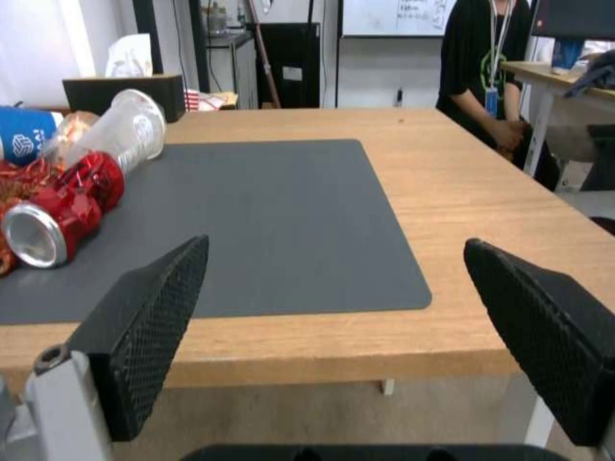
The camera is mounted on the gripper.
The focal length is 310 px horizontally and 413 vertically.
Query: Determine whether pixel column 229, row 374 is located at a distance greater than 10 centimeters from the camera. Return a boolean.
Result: true
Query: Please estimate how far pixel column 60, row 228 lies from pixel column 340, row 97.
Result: about 271.6 centimeters
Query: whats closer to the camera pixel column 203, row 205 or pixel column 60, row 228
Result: pixel column 60, row 228
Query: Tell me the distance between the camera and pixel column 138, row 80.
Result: about 66.0 centimeters
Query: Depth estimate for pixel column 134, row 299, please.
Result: about 7.7 centimeters
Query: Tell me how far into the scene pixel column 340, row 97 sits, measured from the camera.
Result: about 279.7 centimeters
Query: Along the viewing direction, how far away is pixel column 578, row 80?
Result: about 94.6 centimeters
